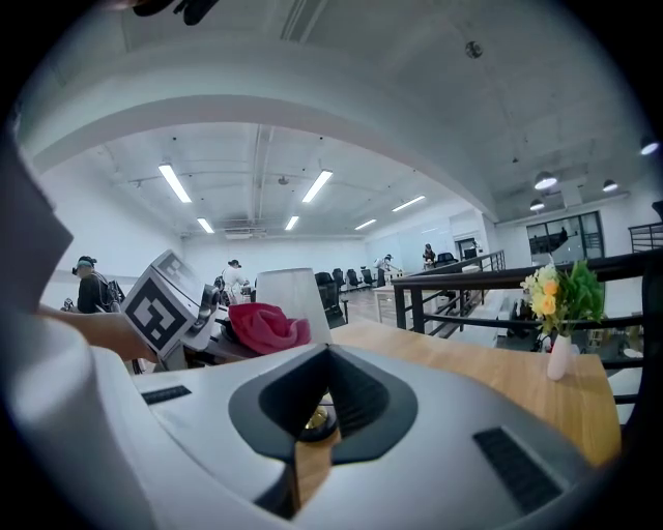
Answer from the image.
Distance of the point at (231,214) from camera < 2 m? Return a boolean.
false

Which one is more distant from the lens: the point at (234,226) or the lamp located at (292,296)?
the point at (234,226)

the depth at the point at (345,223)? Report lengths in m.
~6.15 m

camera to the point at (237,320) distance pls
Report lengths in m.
~0.17 m

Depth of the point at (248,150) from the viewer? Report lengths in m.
~2.12 m

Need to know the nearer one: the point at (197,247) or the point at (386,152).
the point at (386,152)

